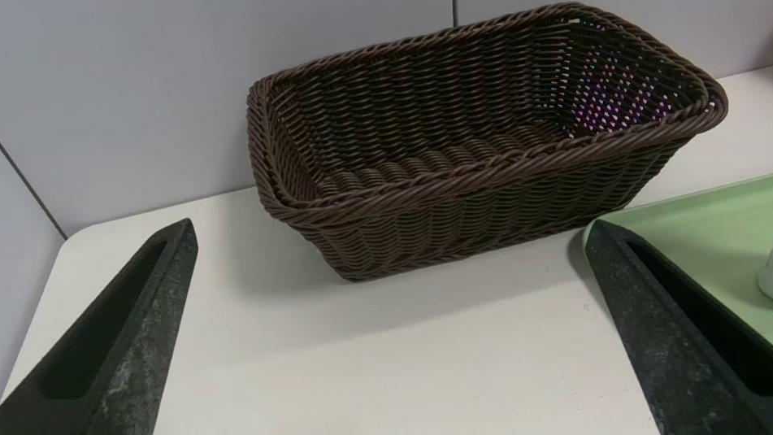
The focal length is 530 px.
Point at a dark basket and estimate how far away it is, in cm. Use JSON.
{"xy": [479, 132], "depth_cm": 48.4}
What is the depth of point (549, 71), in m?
0.46
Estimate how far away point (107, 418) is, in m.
0.07
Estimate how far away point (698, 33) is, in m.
0.48
